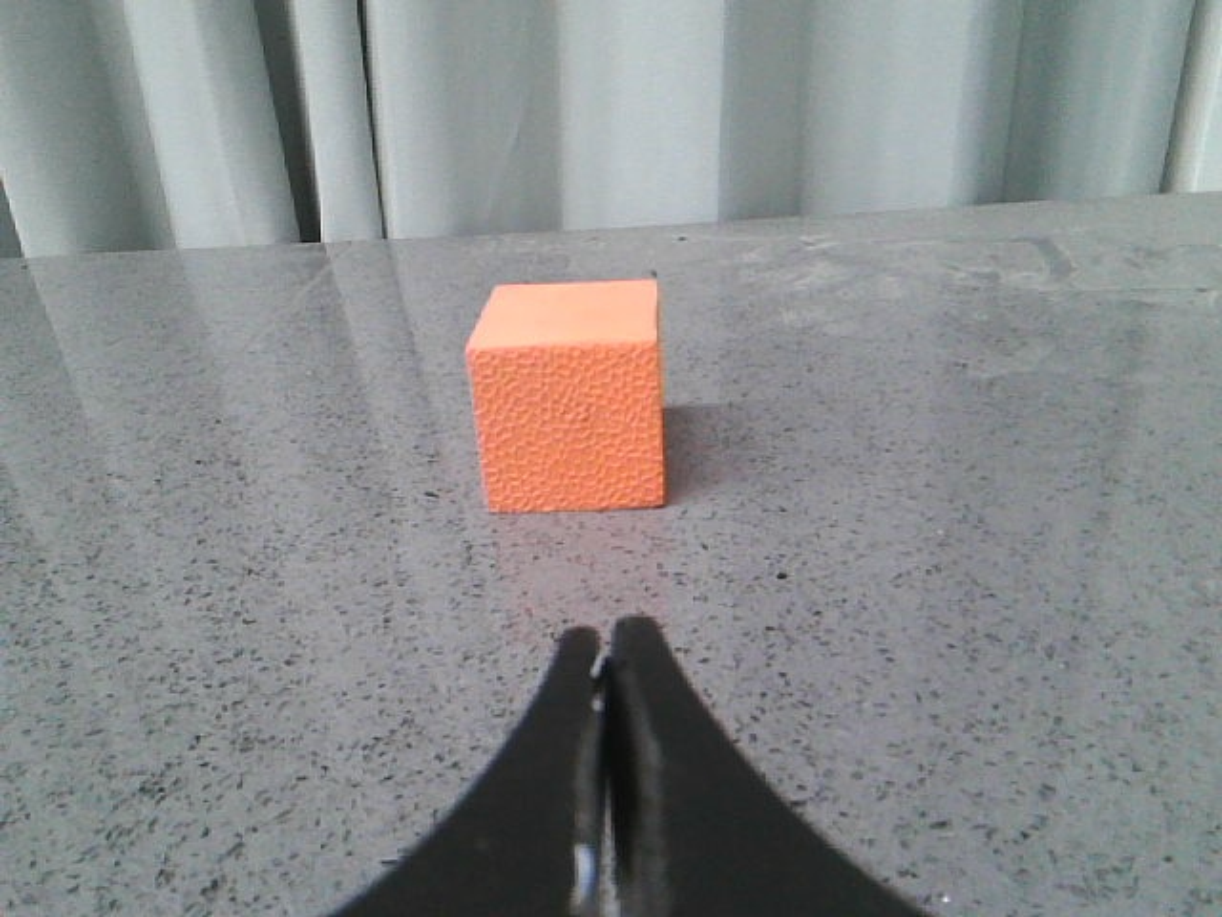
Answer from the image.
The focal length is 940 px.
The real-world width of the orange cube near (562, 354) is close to 0.059m.
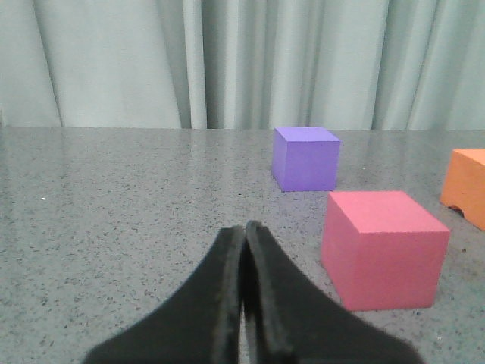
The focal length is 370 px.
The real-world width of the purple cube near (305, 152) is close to 0.077m.
